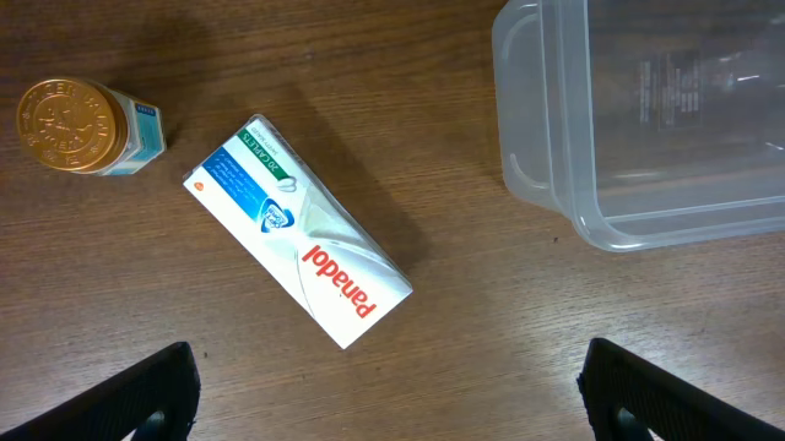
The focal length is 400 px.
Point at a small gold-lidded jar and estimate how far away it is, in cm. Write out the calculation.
Position in the image: (75, 125)
Opposite edges: (83, 173), (99, 85)
Size in the image = √((99 - 83)² + (173 - 85)²) = 89 px
Actual size ≈ 3.8 cm
Distance = focal length · actual size / size in the image = 400 · 3.8 / 89 = 17.1 cm
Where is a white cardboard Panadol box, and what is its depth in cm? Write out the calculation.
Position in the image: (301, 233)
Opposite edges: (220, 147), (377, 321)
Size in the image = √((377 - 220)² + (321 - 147)²) = 234 px
Actual size ≈ 11.9 cm
Distance = focal length · actual size / size in the image = 400 · 11.9 / 234 = 20.3 cm
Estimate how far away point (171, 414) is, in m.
0.084
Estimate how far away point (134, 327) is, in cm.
22.9
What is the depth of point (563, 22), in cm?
13.3
